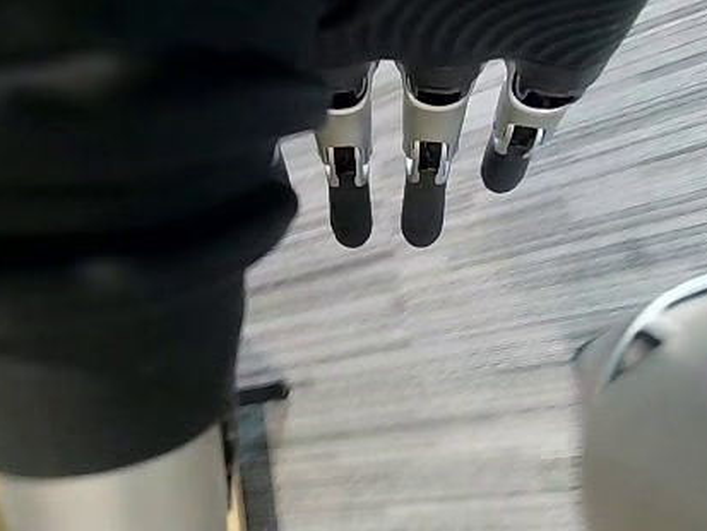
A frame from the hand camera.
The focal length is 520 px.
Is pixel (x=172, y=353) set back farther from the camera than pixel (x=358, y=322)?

No.

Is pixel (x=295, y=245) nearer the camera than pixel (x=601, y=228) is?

No.

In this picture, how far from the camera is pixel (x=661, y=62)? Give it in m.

Along the camera's viewing axis, pixel (x=661, y=62) is 0.48 metres out.

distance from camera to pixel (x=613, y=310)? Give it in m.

The z-distance from the camera to pixel (x=613, y=310) is 0.49 metres.

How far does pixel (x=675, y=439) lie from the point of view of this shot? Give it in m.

In this image, the depth of pixel (x=675, y=439) is roughly 0.13 metres.

